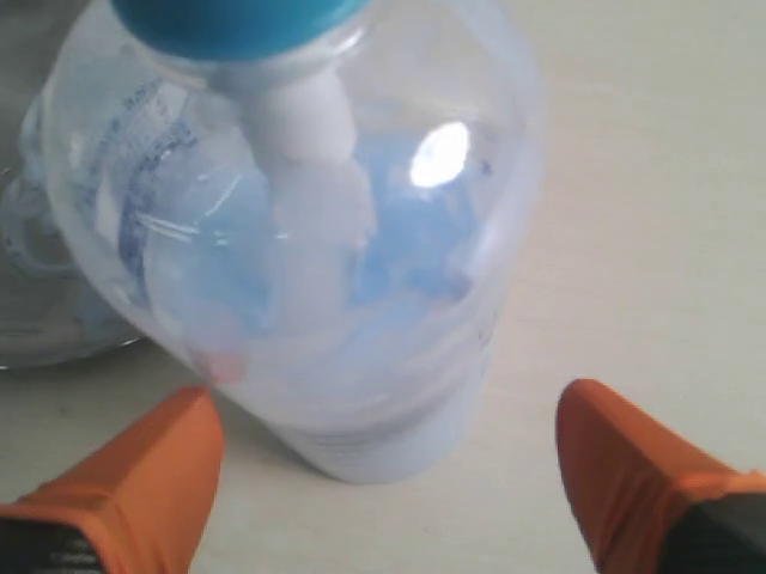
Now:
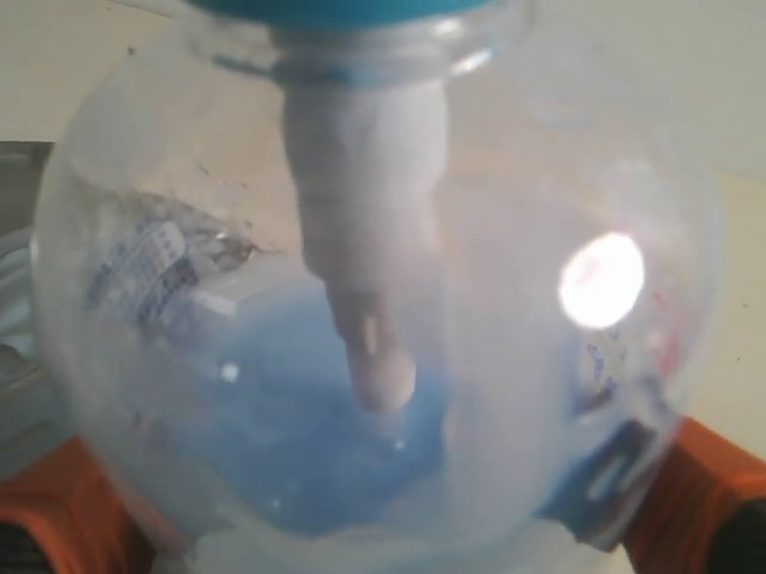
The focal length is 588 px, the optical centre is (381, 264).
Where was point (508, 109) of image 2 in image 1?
out of view
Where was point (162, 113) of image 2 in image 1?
out of view
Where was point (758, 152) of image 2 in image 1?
out of view
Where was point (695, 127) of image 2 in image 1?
out of view
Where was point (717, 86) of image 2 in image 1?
out of view
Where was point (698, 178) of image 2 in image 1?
out of view
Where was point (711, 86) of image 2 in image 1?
out of view
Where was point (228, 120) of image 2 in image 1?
out of view
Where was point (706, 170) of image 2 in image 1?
out of view
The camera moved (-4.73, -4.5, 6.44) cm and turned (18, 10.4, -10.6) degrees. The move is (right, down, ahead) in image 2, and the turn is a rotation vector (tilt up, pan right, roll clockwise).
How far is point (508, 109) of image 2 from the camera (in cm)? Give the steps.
Same point in image 1: out of view, so can't triangulate
Depth by eye: about 38.0 cm
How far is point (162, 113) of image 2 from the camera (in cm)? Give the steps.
Same point in image 1: out of view, so can't triangulate
Depth by eye: about 34.8 cm
